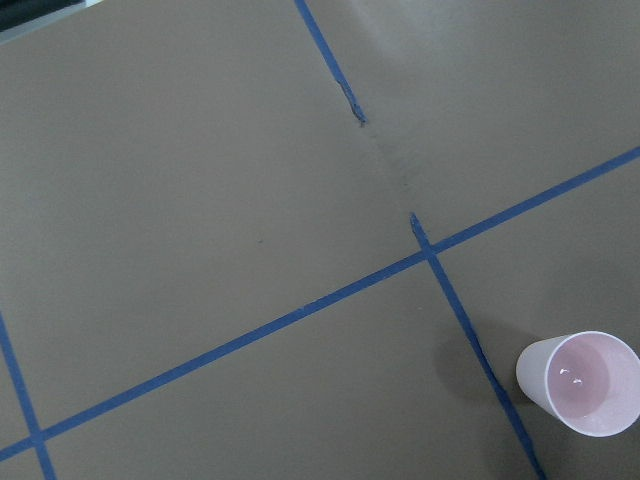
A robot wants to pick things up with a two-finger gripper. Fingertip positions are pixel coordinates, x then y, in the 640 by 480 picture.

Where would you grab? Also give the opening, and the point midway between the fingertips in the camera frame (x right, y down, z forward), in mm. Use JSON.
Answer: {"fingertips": [[540, 426], [553, 320]], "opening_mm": 86, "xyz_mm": [186, 107, 381]}

